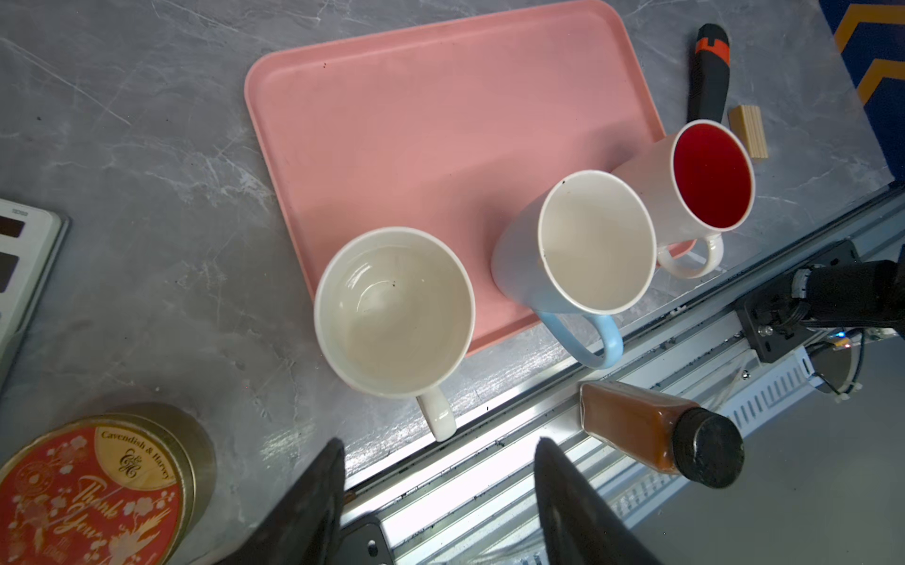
Operator: what's the forward distance to the pink rectangular tray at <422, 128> from the fingertips along the gripper's axis
Measure in m.
Robot: 0.251 m
Operator: what's the forward distance to the white cup at <693, 175> from the fingertips along the gripper's axis
Measure in m.
Robot: 0.232 m
Operator: Looking at the gripper, is the pink rectangular tray off to its left or its right?
Robot: left
